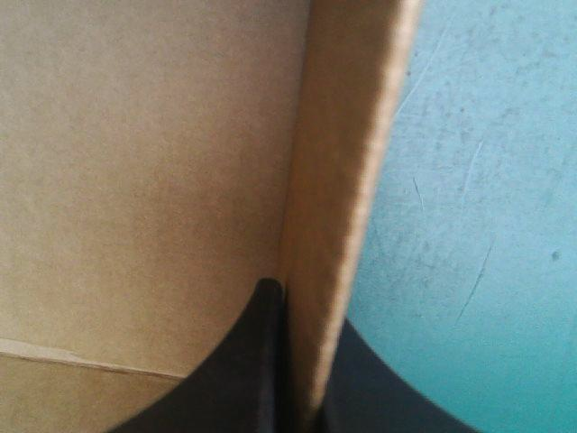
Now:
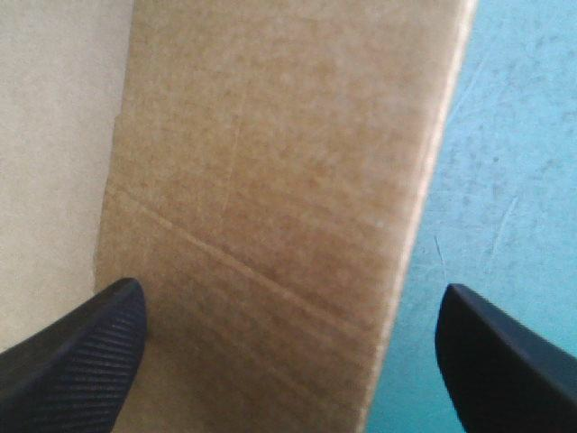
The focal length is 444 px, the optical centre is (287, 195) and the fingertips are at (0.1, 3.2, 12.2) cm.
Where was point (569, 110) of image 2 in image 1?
[522, 65]
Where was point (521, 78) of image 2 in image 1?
[479, 41]
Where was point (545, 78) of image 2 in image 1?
[500, 39]
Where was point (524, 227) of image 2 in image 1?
[490, 166]
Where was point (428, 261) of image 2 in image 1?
[409, 199]
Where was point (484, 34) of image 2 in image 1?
[446, 5]
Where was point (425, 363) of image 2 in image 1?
[410, 287]
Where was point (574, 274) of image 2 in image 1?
[537, 205]
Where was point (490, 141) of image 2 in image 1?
[457, 94]
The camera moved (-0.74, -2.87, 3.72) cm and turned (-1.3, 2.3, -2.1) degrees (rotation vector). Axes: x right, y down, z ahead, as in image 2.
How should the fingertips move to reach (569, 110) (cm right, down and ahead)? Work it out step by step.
Same point in image 1: (522, 65)
Lens distortion: small
Corrected for the turn = (522, 65) rotated by (1.3, -2.3, 2.1) degrees = (506, 65)
Shift in x = 506 − 569 = -63 px
Pixels from centre = 506 − 287 = 219 px
Depth = (focal length × move right − pixels from centre × move ahead) ÷ shift = (444 × (-0.74) − 219 × 3.72) ÷ (-63) = (-328.56 − 814.68) ÷ (-63) = -1143.24 ÷ (-63) = 18.1 cm
Right of the camera = (x − centre x) × depth ÷ focal length = (569 − 287) × 18.1 ÷ 444 = 11.5 cm
Down from the camera = (y − centre y) × depth ÷ focal length = (110 − 195) × 18.1 ÷ 444 = -3.5 cm
Offset = (right, down, depth) − fingertips = (11.5, -3.5, 18.1) − (0.1, 3.2, 12.2) = (11.4, -6.7, 5.9) cm
Is that point where the fingertips would close? no
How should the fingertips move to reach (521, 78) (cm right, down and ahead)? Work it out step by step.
Same point in image 1: (479, 41)
Lens distortion: small
Corrected for the turn = (479, 41) rotated by (1.3, -2.3, 2.1) degrees = (465, 39)
Shift in x = 465 − 521 = -56 px
Pixels from centre = 465 − 287 = 178 px
Depth = (focal length × move right − pixels from centre × move ahead) ÷ shift = (444 × (-0.74) − 178 × 3.72) ÷ (-56) = (-328.56 − 662.16) ÷ (-56) = -990.72 ÷ (-56) = 17.7 cm
Right of the camera = (x − centre x) × depth ÷ focal length = (521 − 287) × 17.7 ÷ 444 = 9.3 cm
Down from the camera = (y − centre y) × depth ÷ focal length = (78 − 195) × 17.7 ÷ 444 = -4.7 cm
Offset = (right, down, depth) − fingertips = (9.3, -4.7, 17.7) − (0.1, 3.2, 12.2) = (9.2, -7.9, 5.5) cm
Is that point where the fingertips would close? no
